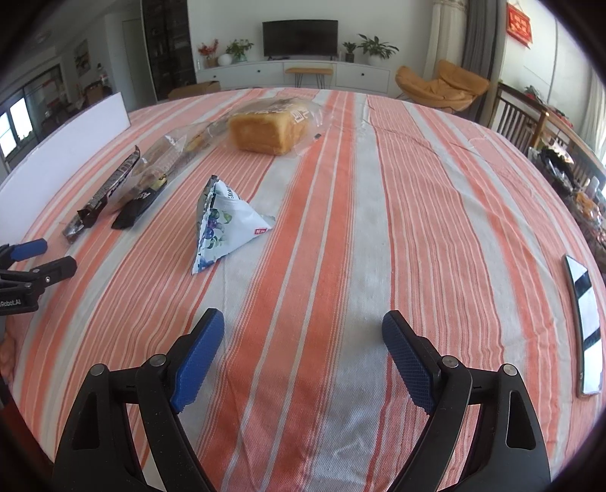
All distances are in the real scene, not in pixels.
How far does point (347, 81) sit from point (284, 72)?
714 mm

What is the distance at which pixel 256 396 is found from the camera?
0.093 metres

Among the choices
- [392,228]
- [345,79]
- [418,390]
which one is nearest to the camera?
[418,390]

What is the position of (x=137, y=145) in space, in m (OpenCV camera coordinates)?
(-0.272, -0.174, 0.292)

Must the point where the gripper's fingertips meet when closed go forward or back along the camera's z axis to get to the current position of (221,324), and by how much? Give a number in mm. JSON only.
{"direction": "back", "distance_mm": 20}

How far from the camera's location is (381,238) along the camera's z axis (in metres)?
0.153

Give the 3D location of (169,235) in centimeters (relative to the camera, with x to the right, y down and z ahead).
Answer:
(-10.0, -1.1, 15.9)

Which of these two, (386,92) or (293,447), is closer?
(293,447)

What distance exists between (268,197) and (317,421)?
157 millimetres

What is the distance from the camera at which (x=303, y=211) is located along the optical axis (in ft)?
0.561

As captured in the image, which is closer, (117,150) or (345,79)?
(117,150)

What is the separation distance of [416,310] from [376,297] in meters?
0.025

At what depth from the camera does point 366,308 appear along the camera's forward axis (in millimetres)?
121

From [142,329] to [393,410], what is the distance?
14.3 cm

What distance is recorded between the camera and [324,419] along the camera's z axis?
0.283 ft

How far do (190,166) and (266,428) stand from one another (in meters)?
0.244

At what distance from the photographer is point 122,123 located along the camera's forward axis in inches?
14.15

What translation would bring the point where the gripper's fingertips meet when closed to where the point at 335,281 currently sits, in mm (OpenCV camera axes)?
(19, -19, 4)

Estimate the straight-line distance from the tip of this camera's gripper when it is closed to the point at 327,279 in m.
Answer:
0.025

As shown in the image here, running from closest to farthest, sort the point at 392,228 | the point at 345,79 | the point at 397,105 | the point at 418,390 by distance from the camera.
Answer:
the point at 418,390 < the point at 392,228 < the point at 397,105 < the point at 345,79

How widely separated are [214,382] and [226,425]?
0.023 metres

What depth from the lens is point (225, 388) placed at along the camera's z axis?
0.309 ft

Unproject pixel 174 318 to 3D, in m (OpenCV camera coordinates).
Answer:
(-0.073, 0.039, 0.117)

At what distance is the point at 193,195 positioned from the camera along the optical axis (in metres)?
0.189

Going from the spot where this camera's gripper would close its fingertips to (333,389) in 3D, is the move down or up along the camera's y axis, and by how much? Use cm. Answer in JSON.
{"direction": "down", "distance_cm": 2.8}

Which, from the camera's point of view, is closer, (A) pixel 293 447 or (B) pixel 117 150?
(A) pixel 293 447

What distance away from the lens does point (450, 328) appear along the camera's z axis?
0.109 meters
